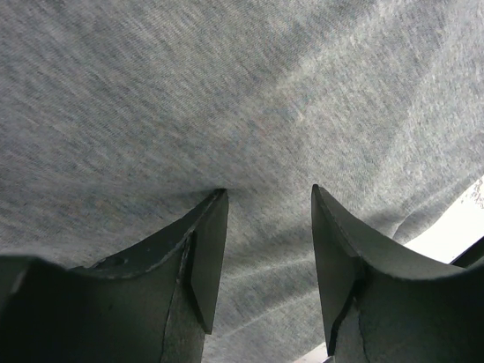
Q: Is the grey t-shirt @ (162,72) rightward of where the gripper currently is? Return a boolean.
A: false
